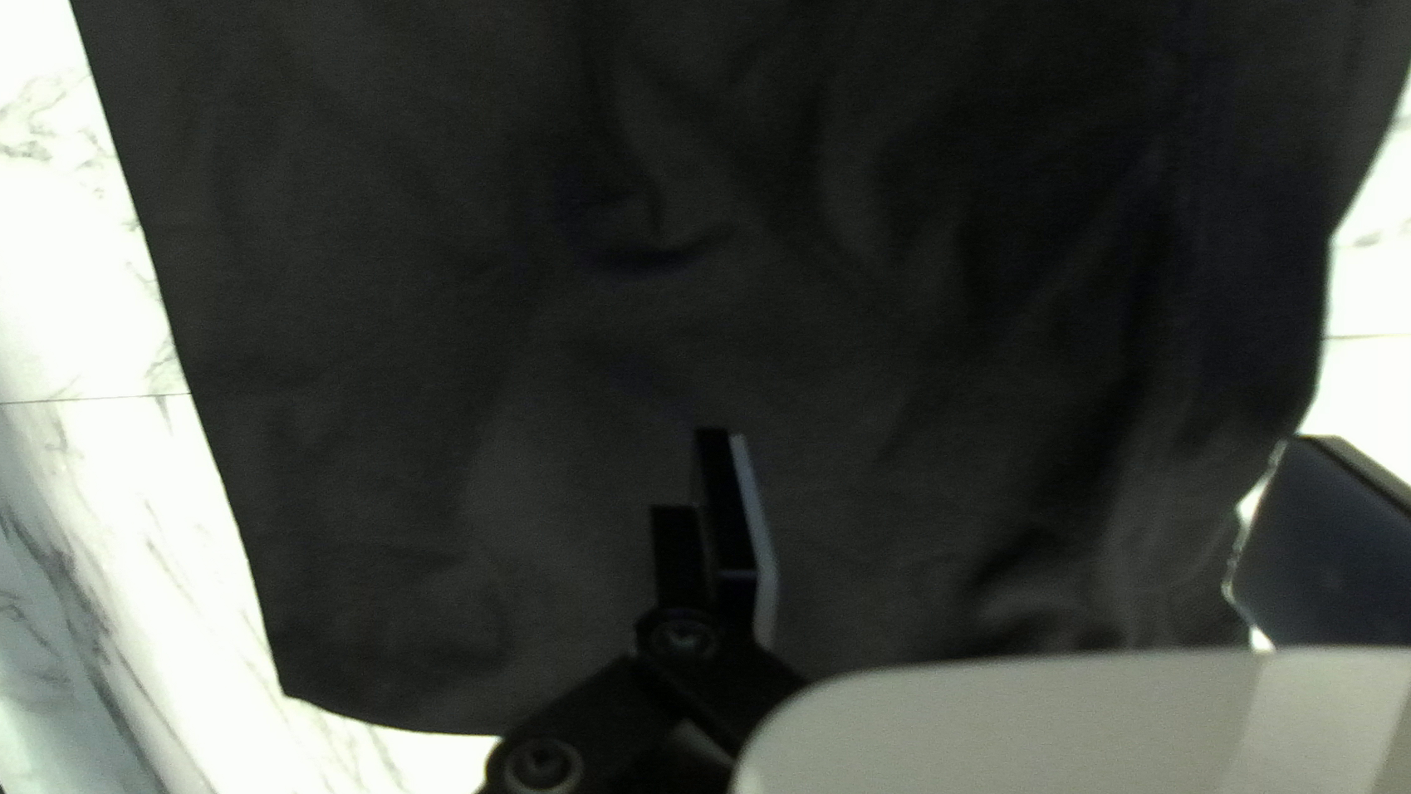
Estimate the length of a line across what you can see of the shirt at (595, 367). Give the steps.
Actual span ~ 35.4 cm
Edges: (183, 367), (1317, 367)
Span in the image = 1317 - 183 = 1134 px
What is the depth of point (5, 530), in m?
0.486
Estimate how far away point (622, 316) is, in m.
0.251
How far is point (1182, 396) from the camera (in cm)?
19.5
